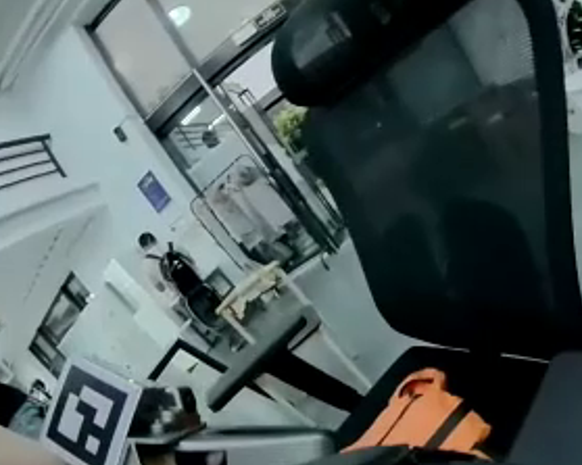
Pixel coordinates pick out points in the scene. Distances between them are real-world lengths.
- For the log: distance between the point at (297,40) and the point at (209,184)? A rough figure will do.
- 3.6 m
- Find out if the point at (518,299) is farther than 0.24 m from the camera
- Yes
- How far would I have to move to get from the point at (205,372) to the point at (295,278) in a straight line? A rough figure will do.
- 1.5 m
